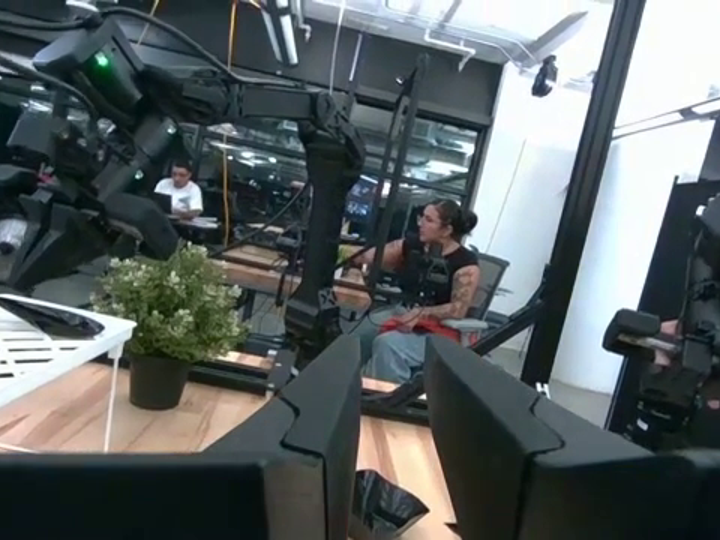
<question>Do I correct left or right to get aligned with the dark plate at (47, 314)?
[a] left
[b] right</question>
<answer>a</answer>
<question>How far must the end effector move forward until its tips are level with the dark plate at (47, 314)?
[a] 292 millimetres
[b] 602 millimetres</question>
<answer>a</answer>
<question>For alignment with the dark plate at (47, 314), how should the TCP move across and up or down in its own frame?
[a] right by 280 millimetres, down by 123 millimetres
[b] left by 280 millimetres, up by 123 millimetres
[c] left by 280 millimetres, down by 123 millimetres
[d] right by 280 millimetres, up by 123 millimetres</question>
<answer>c</answer>
